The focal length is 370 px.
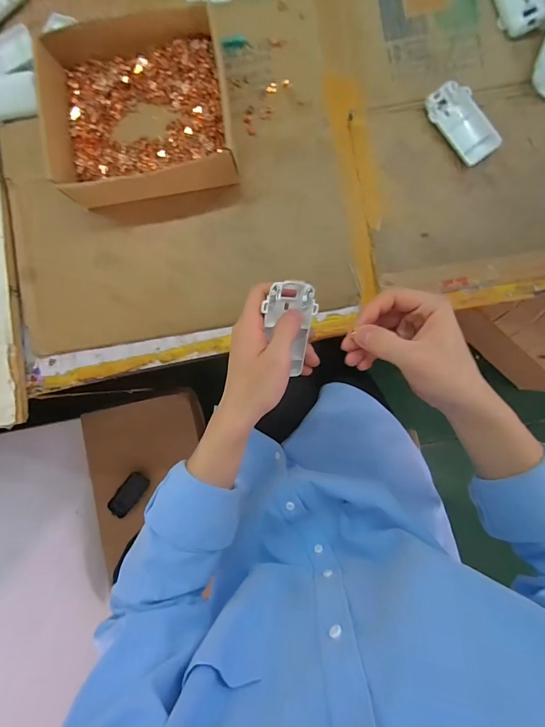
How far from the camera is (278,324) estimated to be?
1.104 ft

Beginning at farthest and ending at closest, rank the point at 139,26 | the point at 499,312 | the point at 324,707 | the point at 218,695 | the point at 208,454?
the point at 499,312, the point at 139,26, the point at 208,454, the point at 218,695, the point at 324,707

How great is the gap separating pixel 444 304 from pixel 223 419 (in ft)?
0.705

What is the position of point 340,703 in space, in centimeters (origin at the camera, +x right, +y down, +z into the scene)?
(4.2, 21.3, 23.0)

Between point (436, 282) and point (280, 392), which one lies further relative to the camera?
point (436, 282)

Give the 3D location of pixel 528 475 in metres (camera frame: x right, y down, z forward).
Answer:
(0.228, 0.099, 0.327)

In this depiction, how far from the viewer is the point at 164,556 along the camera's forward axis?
348mm

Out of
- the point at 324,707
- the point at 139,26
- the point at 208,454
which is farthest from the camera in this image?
the point at 139,26

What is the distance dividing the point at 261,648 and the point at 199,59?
60.9cm

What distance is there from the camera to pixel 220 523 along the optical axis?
1.215 feet

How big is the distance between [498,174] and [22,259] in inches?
23.63

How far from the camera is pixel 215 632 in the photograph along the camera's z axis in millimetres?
317

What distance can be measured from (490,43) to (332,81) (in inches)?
7.32

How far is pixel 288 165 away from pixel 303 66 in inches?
4.74

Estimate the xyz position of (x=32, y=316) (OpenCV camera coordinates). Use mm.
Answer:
(-314, -62, 481)

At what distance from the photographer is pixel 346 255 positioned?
44.2 centimetres

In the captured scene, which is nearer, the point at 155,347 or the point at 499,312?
the point at 155,347

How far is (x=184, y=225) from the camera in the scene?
470 mm

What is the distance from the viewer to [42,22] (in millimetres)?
478

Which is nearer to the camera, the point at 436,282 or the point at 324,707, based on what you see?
the point at 324,707

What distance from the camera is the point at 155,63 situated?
448mm

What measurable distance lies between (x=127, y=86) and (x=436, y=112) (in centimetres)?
37.8

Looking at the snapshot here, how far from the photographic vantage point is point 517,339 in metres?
0.848
